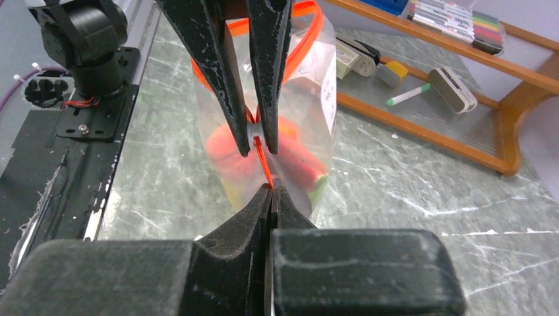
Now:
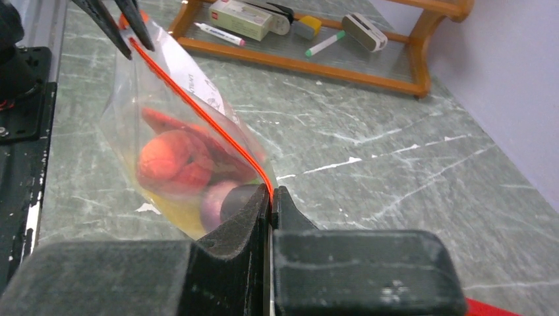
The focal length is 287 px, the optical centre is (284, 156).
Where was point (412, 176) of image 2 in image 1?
[485, 268]
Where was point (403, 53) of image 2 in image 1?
[488, 119]
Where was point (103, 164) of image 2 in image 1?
[167, 182]
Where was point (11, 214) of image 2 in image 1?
[74, 217]
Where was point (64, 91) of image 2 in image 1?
[144, 95]
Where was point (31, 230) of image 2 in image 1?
[88, 239]
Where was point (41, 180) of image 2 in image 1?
[107, 187]
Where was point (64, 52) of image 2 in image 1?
[151, 56]
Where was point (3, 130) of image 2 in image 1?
[85, 128]
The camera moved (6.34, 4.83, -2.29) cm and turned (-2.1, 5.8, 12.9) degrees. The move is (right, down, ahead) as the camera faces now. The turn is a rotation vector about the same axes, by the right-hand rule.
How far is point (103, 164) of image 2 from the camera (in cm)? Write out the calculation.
In image 1: (167, 182)
Lens distortion: small
Without the rotation = (167, 182) rotated by (2.1, -5.8, -12.9) degrees = (141, 202)
Shift in x = 141 - 103 = 38 px
Pixels from centre = 141 - 284 = -143 px
Depth = (focal length * move right - pixels from centre * move ahead) / shift = (287 * 6.34 - (-143) * (-2.29)) / 38 = (1819.58 - 327.47) / 38 = 1492.11 / 38 = 39.3 cm
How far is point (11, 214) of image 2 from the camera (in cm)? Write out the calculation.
In image 1: (74, 217)
Lens distortion: small
Without the rotation = (74, 217) rotated by (2.1, -5.8, -12.9) degrees = (48, 262)
Shift in y = 262 - 214 = 48 px
Pixels from centre = 262 - 156 = 106 px
Depth = (focal length * move down - pixels from centre * move ahead) / shift = (287 * 4.83 - 106 * (-2.29)) / 48 = (1386.21 - (-242.74)) / 48 = 1628.95 / 48 = 33.9 cm
